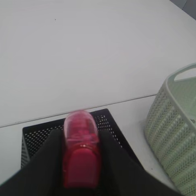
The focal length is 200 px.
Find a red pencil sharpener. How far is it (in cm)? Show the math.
Pixel: (81, 153)
Opposite edges: (65, 149), (99, 149)
Size in pixels = 99 - 65 = 34 px
True size ≈ 1.6 cm
Depth = focal length * true size / size in pixels = 200 * 1.6 / 34 = 9.4 cm
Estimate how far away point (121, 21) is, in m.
0.543
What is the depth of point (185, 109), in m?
0.338
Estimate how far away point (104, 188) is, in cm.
10.0
